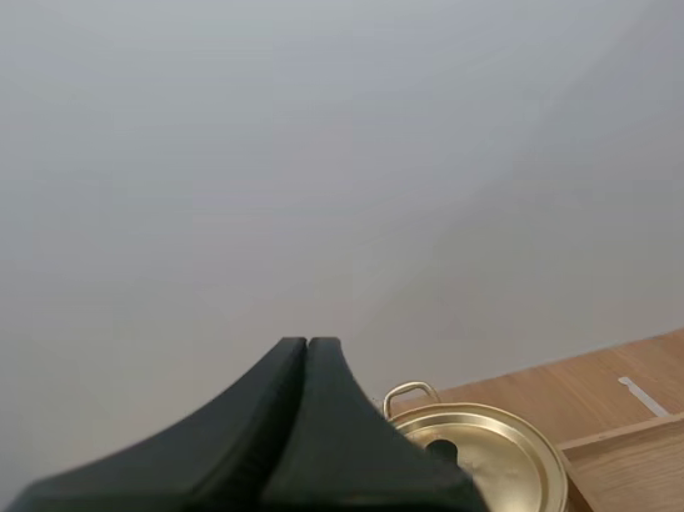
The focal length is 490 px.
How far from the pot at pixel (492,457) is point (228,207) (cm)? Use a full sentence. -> In the real scene, point (228,207) and the pot at pixel (492,457) are separated by 32.4 cm, point to point.
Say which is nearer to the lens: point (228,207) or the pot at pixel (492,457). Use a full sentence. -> Between the pot at pixel (492,457) and point (228,207), the nearer to the camera turns out to be the pot at pixel (492,457).
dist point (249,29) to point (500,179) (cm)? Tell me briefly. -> Straight-line distance, point (249,29) to point (500,179): 28.4 cm.
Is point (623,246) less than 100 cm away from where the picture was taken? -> yes
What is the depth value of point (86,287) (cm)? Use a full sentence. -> The depth of point (86,287) is 49.7 cm.
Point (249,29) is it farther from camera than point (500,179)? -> no
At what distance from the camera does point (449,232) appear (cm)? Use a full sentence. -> As far as I can tell, point (449,232) is 51.3 cm from the camera.
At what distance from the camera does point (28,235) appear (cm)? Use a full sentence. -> In camera coordinates, point (28,235) has a depth of 47.2 cm.
